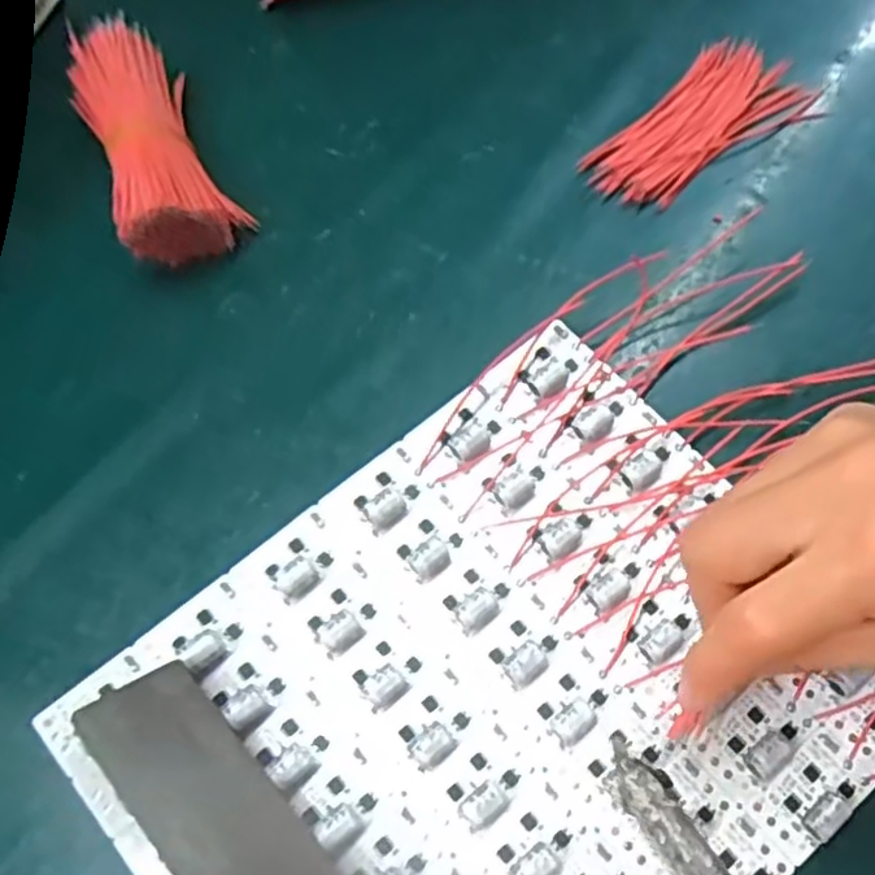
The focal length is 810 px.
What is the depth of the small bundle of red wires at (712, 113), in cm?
35.6
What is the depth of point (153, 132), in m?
0.314
